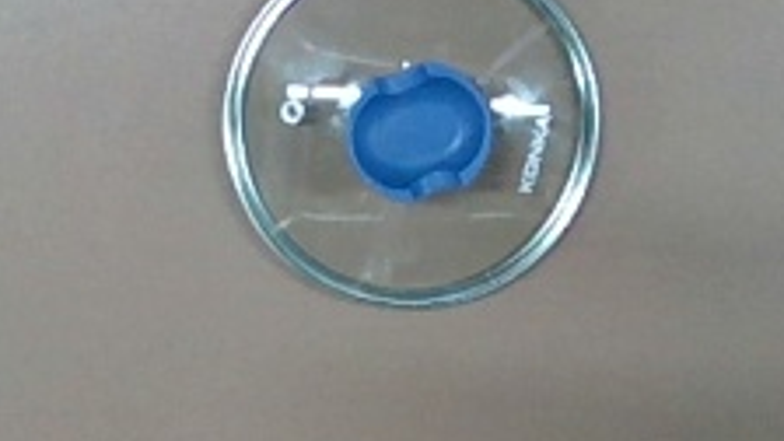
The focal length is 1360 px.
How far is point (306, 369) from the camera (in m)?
0.648
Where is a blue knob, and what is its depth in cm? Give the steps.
Position in the image: (418, 117)
Edge pixels: (350, 153), (488, 110)
Size in the image = sqrt((488 - 350)^2 + (153 - 110)^2) = 145 px
Real size: about 6.1 cm
Distance from the camera = focal length * real size / size in the image = 1360 * 6.1 / 145 = 57.2 cm
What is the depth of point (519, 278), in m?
0.641
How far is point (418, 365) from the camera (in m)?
0.647
